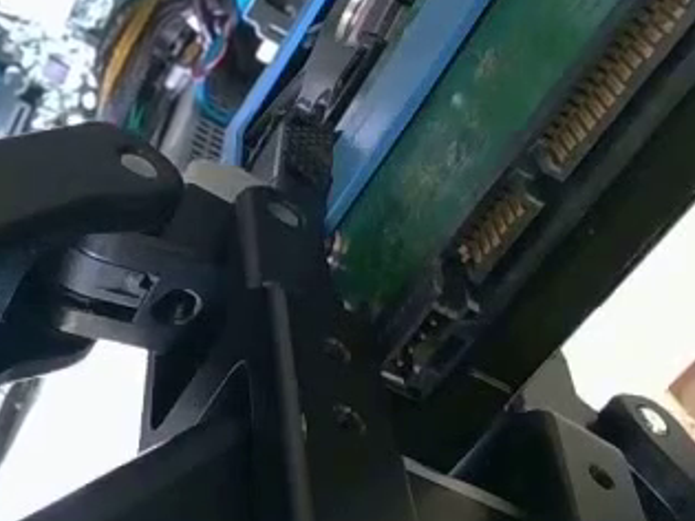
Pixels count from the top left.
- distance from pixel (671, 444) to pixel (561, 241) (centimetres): 3.4
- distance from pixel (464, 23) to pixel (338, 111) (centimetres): 3.7
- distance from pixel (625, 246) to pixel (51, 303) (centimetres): 6.6
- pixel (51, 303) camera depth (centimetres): 10.1
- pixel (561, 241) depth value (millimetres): 99
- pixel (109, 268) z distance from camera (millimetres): 101
